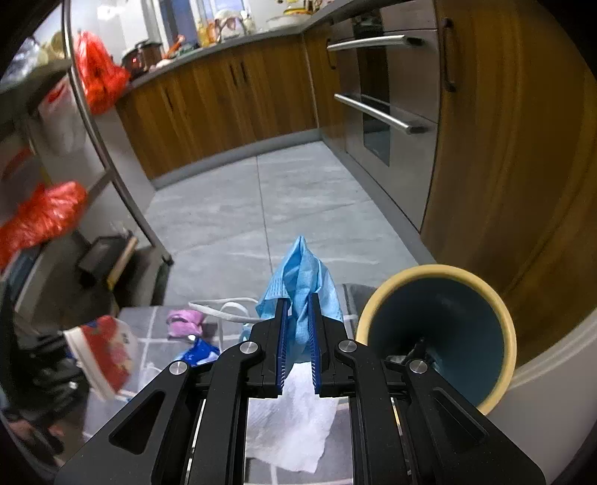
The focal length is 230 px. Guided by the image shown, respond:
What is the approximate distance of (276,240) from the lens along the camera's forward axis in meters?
0.826

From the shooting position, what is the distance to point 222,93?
3.487 ft

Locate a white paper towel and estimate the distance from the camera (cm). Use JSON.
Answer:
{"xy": [295, 422], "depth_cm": 23.5}

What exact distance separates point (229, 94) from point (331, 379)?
1.437 meters

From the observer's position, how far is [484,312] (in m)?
0.279

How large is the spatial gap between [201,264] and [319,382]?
0.828 m

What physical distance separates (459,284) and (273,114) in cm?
133.6

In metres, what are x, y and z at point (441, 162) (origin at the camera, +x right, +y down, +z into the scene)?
(0.304, -0.181, 0.393)

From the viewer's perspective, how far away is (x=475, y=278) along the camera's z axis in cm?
29.2

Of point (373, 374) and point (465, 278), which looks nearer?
point (373, 374)

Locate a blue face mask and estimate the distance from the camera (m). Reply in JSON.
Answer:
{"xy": [302, 276], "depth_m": 0.124}

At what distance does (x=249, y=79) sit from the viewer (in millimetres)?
1036

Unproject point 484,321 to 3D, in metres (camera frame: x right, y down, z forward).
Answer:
(0.315, 0.124, 0.279)

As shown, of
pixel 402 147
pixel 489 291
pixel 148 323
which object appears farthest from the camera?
pixel 402 147

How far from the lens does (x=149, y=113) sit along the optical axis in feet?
3.303

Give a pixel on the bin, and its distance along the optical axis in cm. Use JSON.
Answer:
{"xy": [440, 336], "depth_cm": 39.3}

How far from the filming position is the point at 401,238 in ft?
2.383

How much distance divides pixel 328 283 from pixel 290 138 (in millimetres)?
1439

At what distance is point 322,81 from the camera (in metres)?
0.929

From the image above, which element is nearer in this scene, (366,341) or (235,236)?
(366,341)

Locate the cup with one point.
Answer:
(106, 351)
